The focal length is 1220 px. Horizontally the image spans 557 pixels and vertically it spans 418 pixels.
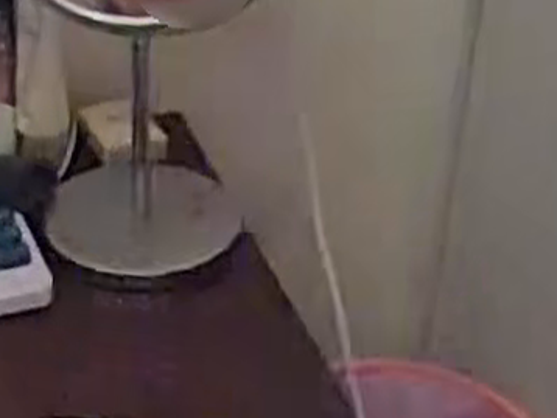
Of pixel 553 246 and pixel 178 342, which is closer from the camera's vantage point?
pixel 178 342

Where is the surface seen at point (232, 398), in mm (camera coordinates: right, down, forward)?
(-29, 117, 767)

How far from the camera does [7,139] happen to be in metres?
0.970

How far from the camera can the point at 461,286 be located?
1.517m

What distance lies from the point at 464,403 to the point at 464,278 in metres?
0.349

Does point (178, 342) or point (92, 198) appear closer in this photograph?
point (178, 342)

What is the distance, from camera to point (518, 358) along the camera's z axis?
158.0cm

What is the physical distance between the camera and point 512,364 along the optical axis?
5.202 feet

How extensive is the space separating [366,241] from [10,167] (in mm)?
674

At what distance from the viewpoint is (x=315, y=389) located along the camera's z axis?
30.15 inches

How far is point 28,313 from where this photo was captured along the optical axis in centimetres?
83.0

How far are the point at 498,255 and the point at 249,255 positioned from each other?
659 millimetres

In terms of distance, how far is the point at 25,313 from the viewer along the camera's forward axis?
32.77 inches

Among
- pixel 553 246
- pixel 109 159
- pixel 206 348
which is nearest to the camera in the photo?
pixel 206 348

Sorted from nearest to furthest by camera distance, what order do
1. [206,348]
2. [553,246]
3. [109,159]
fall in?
[206,348] → [109,159] → [553,246]

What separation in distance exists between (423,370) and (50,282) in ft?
1.458

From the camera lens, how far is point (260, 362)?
0.779 metres

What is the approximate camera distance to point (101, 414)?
758mm

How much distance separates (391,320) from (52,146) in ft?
2.383

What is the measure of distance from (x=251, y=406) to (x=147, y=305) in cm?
11.9

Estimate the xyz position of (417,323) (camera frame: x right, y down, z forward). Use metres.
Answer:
(0.174, 0.144, 1.588)

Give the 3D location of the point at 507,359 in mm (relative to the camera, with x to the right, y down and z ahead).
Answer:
(284, 186, 1584)
